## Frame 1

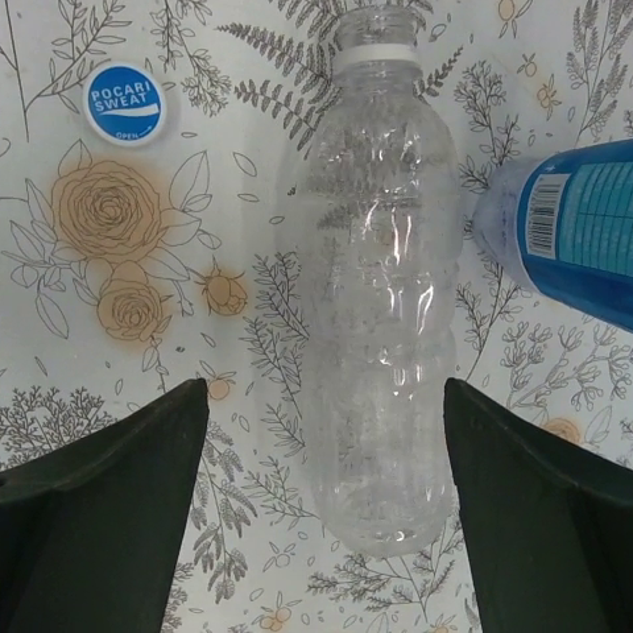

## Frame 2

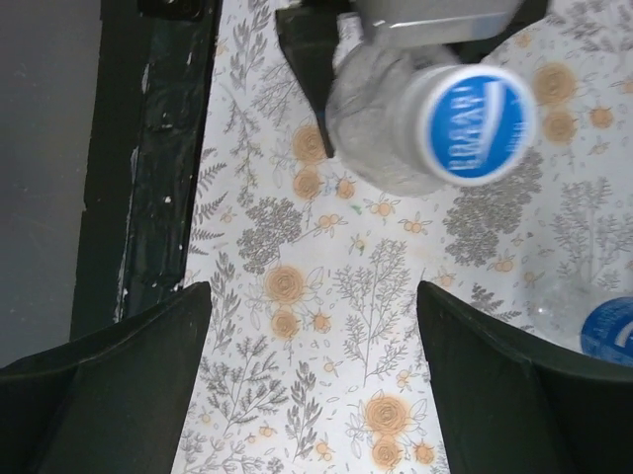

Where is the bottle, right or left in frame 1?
right
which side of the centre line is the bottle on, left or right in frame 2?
right
